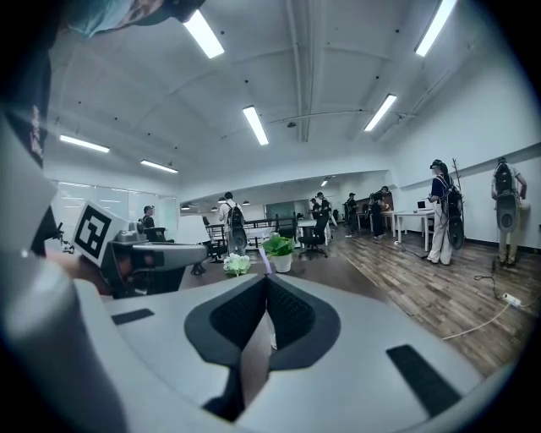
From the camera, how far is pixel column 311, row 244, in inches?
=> 119.2 inches
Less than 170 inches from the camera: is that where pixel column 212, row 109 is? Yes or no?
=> yes
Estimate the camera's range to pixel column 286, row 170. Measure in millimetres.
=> 3894 millimetres
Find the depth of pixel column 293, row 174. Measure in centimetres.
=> 386.2 centimetres
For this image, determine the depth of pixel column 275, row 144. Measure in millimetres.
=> 3917 millimetres
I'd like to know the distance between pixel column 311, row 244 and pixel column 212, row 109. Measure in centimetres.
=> 405.4 centimetres
